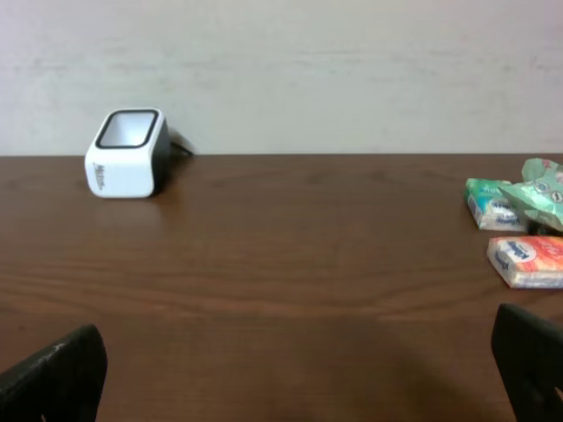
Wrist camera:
> I want to know how far the green packet at <555, 189> is from the camera. I need it in mm. Tell me briefly.
Somewhere near 370 millimeters.
> Left or right of the gripper: the green packet at <555, 189>? Tell me briefly.
Should be right.
